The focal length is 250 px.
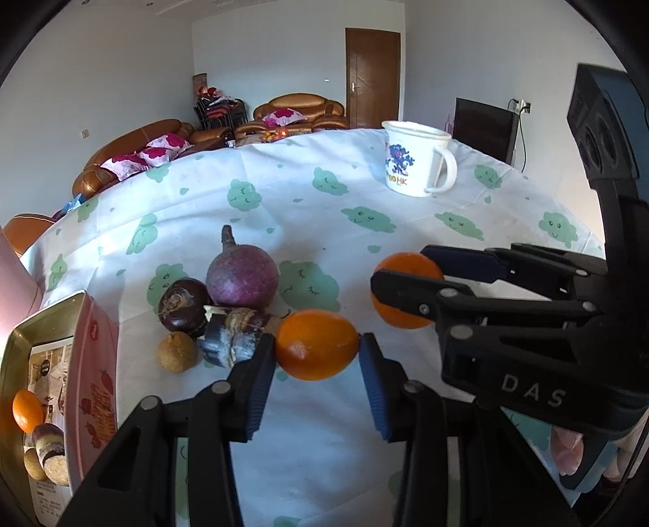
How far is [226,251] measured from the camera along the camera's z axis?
153 mm

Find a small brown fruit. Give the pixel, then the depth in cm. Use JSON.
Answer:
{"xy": [177, 352], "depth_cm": 12.9}

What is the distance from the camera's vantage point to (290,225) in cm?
25.6

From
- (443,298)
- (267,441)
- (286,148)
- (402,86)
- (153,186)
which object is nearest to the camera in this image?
(443,298)

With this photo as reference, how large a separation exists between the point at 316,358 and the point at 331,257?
4.99 inches

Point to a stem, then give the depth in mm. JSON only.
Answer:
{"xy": [228, 236], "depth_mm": 171}

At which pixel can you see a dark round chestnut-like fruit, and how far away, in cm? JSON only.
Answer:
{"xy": [182, 305], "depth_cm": 15.0}

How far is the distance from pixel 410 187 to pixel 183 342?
318mm

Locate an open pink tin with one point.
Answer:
[95,357]

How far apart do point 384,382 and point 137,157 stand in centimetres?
267.8

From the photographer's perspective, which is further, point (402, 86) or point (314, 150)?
point (402, 86)

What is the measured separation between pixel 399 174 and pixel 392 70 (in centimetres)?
421.7

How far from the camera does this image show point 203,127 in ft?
10.210

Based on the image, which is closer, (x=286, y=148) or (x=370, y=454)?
(x=370, y=454)

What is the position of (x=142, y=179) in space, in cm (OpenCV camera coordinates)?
(-25.7, -14.4, 27.6)

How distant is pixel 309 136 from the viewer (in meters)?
0.359

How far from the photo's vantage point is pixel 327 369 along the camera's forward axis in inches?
4.13

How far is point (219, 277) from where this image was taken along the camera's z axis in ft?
0.480

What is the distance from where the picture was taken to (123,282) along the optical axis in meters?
0.203

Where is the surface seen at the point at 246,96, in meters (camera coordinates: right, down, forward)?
(-1.189, -3.002, 3.191)

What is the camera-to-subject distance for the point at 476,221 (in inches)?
10.60
